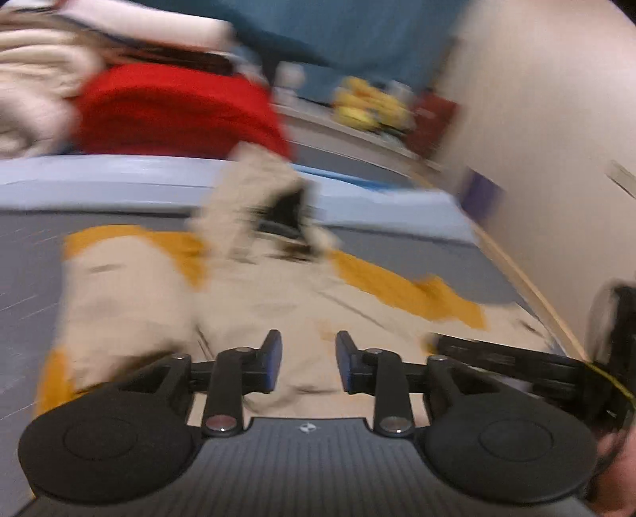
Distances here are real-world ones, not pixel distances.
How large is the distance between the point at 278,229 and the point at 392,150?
1.08 m

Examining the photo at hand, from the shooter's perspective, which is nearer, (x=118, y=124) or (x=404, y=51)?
(x=118, y=124)

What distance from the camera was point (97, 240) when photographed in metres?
0.36

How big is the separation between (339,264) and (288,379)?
0.945ft

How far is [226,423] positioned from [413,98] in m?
2.26

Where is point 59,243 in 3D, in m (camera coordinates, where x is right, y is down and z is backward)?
(-0.408, -0.039, -0.349)

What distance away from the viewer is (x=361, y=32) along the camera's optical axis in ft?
4.83

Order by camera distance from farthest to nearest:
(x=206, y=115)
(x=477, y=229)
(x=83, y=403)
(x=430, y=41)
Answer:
(x=430, y=41), (x=477, y=229), (x=206, y=115), (x=83, y=403)

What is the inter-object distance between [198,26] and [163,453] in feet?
2.75

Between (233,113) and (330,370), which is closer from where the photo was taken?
(330,370)

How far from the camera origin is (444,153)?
1418 mm

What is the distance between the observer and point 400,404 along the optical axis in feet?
0.23

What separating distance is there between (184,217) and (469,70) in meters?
1.61

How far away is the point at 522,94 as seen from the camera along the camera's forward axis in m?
1.10

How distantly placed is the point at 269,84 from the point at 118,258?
0.73 m

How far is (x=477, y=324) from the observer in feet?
1.88

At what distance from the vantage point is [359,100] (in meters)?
1.30

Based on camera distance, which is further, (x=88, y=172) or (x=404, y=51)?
(x=404, y=51)

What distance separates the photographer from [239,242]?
1.556 ft

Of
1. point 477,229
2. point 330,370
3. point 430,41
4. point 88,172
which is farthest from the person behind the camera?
point 430,41

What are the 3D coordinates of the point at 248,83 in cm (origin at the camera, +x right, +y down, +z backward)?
(-17.4, -52.0, -70.8)

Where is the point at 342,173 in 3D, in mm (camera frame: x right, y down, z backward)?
(119, -344, -1052)

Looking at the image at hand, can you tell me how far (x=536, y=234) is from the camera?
111.3 centimetres
